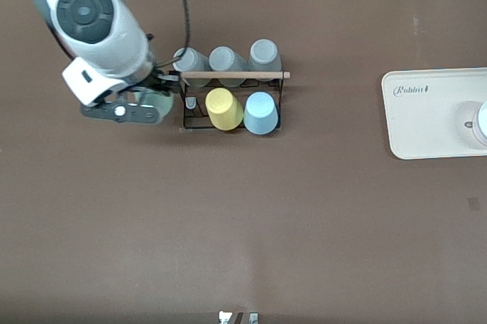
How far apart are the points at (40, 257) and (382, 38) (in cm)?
96.2
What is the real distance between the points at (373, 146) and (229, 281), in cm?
45.0
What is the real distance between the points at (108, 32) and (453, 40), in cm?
94.3
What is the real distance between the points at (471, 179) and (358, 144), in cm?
26.9
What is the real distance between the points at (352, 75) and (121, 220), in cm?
64.7
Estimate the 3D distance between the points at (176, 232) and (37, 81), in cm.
51.4
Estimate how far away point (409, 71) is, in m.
1.145
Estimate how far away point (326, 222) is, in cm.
103.6
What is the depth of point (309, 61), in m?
1.165
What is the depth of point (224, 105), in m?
0.946
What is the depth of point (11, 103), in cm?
112.8
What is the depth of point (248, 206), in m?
1.047
